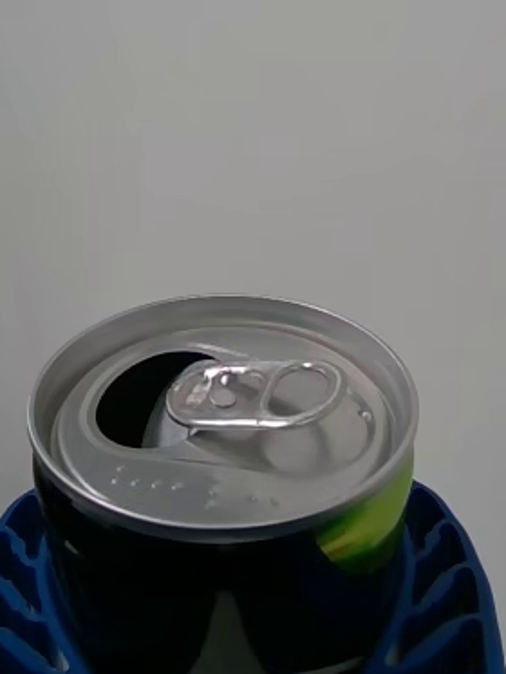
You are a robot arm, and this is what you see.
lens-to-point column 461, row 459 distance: 40.2 cm
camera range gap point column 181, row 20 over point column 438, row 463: 14.5 cm
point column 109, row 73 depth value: 67.6 cm
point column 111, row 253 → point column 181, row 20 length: 25.3 cm
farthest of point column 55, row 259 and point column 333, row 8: point column 55, row 259
